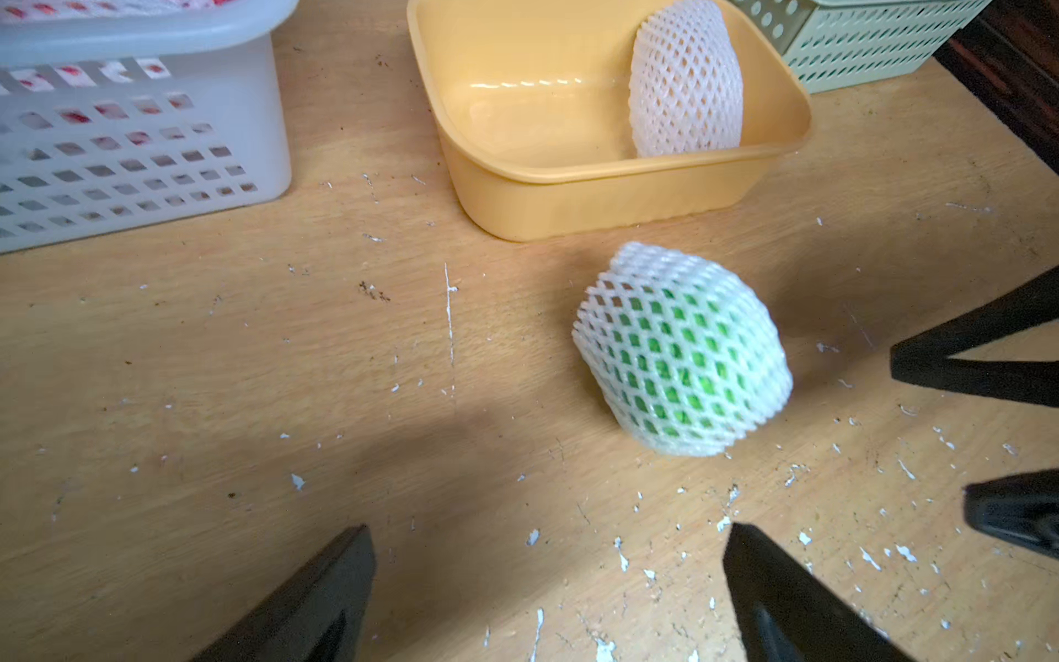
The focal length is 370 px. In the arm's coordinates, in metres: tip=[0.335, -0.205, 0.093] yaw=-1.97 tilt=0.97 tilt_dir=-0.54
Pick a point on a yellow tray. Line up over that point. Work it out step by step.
Yellow tray: pixel (524, 67)
Spot straight below the gripper: (506, 545)
Error right in the image ≈ -0.003 m
Error up in the image ≈ 0.290 m
Image right, in the arm's axes = (cos(yaw), sin(yaw)) = (cos(-1.97), sin(-1.97)) = (-0.389, -0.921)
Image up, in the arm's axes = (-sin(yaw), cos(yaw)) = (0.921, -0.389)
Move = error right × image right + error up × image up = -0.003 × (-0.389, -0.921) + 0.290 × (0.921, -0.389) = (0.268, -0.110) m
Goal = tip + move = (0.335, -0.205) + (0.268, -0.110) = (0.603, -0.315) m
Distance to move = √(0.268² + (-0.110)²) = 0.290 m
Lined up to begin with (within 0.02 m)? 0.290 ≥ 0.02, so no
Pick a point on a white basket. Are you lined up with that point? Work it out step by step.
White basket: pixel (141, 136)
Spot straight below the gripper: (506, 545)
Error right in the image ≈ -0.157 m
Error up in the image ≈ 0.133 m
Image right, in the arm's axes = (cos(yaw), sin(yaw)) = (cos(-1.97), sin(-1.97)) = (-0.389, -0.921)
Image up, in the arm's axes = (-sin(yaw), cos(yaw)) = (0.921, -0.389)
Move = error right × image right + error up × image up = -0.157 × (-0.389, -0.921) + 0.133 × (0.921, -0.389) = (0.184, 0.093) m
Goal = tip + move = (0.335, -0.205) + (0.184, 0.093) = (0.519, -0.112) m
Distance to move = √(0.184² + 0.093²) = 0.206 m
Lined up (within 0.02 m)? 0.206 ≥ 0.02, so no
